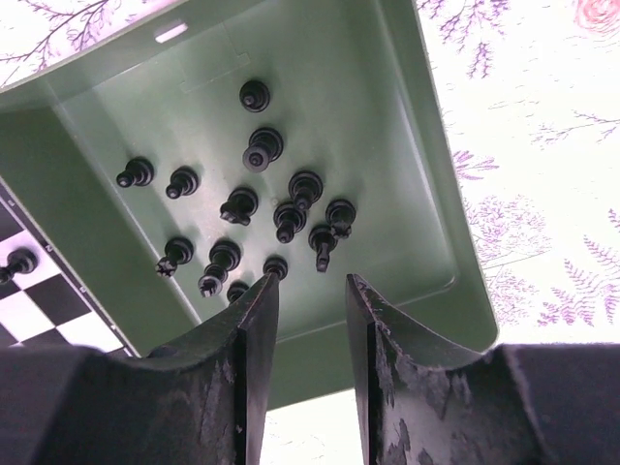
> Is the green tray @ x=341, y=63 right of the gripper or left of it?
right
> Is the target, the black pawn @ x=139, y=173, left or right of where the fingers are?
left
